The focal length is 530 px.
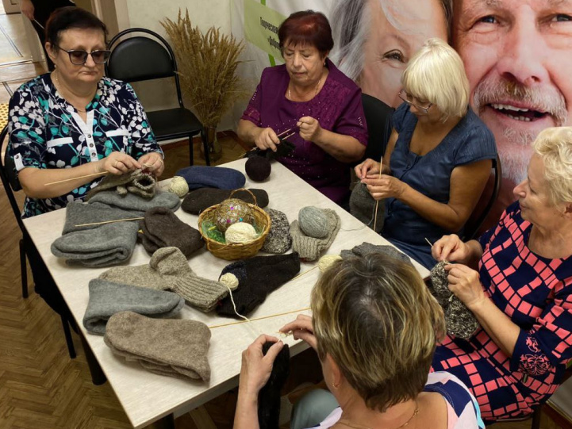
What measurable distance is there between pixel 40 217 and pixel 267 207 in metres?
0.79

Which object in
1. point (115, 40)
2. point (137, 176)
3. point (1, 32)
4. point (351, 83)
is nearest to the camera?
point (137, 176)

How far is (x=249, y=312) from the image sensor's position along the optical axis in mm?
1476

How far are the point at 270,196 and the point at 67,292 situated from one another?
2.67 feet

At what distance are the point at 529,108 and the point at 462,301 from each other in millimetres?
923

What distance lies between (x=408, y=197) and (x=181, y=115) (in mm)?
2048

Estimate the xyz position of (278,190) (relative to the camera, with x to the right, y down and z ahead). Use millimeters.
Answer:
(-30, -93, 2085)

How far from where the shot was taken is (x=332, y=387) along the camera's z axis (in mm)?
1013

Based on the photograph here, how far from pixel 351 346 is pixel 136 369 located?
629 mm

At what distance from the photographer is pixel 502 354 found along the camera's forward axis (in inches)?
62.1

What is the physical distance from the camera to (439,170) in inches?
77.0

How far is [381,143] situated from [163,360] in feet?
5.10

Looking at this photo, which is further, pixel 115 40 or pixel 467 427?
pixel 115 40

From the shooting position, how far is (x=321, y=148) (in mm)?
2397

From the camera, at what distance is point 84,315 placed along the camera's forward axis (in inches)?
54.4

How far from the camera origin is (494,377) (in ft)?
5.13

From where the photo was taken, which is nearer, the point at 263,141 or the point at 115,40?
the point at 263,141

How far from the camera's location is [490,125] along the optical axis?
2.17 metres

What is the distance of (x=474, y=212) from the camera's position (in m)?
2.27

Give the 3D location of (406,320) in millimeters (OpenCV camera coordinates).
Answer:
(212, 187, 921)

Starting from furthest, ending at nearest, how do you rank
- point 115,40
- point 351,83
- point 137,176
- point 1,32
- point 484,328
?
point 1,32 → point 115,40 → point 351,83 → point 137,176 → point 484,328

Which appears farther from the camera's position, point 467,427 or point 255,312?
point 255,312

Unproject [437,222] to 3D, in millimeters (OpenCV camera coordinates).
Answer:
(574, 30, 1986)
